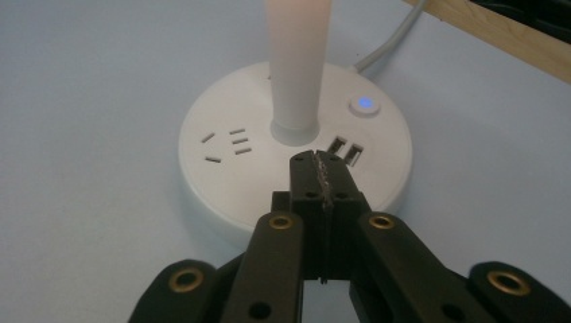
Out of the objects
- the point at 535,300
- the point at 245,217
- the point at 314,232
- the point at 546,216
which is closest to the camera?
the point at 535,300

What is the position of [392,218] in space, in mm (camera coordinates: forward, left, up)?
(74, -27, -14)

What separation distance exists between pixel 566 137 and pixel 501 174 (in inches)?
2.29

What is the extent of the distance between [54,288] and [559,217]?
24.8 cm

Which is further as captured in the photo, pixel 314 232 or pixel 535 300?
pixel 314 232

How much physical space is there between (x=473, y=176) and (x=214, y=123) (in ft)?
0.478

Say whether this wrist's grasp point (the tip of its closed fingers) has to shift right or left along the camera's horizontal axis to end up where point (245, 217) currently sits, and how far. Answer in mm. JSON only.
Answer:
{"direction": "left", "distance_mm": 25}

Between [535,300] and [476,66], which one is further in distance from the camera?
[476,66]

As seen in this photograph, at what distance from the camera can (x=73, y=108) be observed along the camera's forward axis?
19.5 cm

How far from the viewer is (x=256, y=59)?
8.84 inches

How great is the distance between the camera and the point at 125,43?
23.7 cm

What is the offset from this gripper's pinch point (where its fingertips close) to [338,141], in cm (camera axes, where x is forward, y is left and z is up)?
(3.0, -1.7, 1.8)

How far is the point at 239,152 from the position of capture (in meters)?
0.136

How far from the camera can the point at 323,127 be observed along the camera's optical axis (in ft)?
0.477

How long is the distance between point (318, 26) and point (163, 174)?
117 mm

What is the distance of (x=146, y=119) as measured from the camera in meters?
0.189

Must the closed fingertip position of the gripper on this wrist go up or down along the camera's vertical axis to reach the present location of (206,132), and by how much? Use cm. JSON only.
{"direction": "up", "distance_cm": 2.3}

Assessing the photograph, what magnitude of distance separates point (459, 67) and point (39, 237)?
0.942ft

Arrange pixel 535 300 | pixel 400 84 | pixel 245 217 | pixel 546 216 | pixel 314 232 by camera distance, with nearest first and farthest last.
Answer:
1. pixel 535 300
2. pixel 314 232
3. pixel 245 217
4. pixel 546 216
5. pixel 400 84

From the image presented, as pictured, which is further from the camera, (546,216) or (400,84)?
(400,84)

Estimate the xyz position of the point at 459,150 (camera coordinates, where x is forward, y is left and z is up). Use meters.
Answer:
(0.176, -0.106, 0.007)

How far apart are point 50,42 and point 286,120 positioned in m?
0.234

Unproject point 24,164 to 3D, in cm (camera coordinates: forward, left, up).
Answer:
(16.8, 15.0, -0.1)

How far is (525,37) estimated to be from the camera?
0.281m

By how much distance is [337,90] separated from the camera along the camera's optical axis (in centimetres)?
16.1

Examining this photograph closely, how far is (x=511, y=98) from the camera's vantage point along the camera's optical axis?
7.93 inches

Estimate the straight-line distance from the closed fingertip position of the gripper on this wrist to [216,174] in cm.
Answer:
4.3
